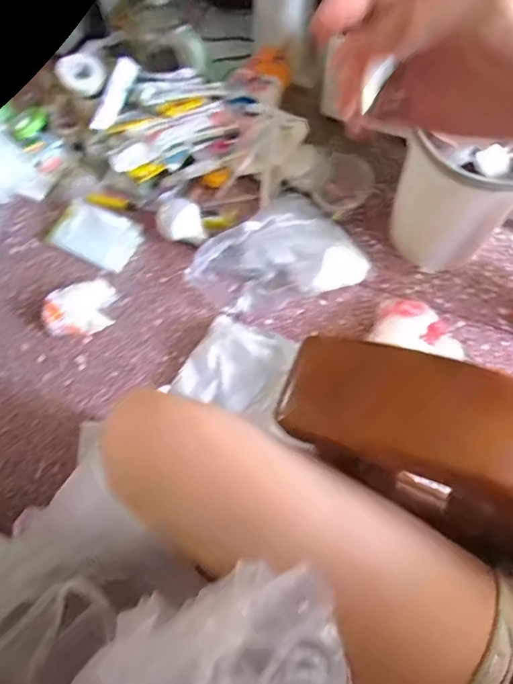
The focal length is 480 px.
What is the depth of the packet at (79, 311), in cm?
96.2
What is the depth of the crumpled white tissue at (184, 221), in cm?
107.6
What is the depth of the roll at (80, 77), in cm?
117.9
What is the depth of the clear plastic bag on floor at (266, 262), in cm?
99.5
